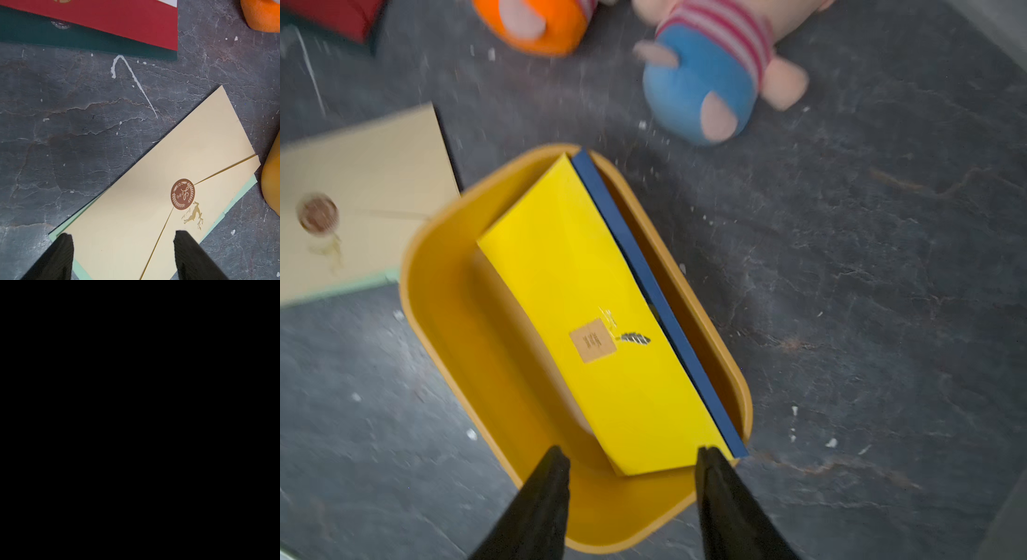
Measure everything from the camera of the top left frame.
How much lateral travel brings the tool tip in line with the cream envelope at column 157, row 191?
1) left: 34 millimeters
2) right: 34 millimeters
2) right: 34 millimeters
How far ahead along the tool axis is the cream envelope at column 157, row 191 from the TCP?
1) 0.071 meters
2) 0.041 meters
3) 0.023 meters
1) 0.071 meters
